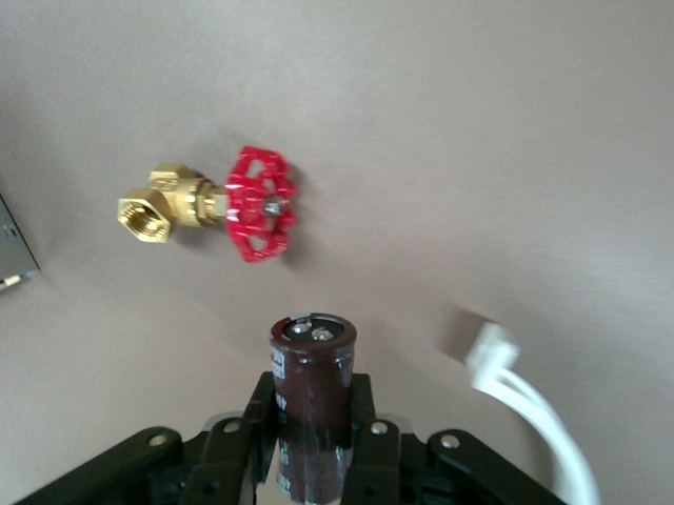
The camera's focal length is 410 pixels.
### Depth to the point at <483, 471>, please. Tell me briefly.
Close to 0.10 metres.

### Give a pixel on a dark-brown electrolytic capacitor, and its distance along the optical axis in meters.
<313, 368>, 0.13 metres

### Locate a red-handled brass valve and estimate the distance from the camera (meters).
<237, 205>, 0.16 metres

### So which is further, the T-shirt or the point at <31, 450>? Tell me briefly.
No T-shirt in view, so I can't say.

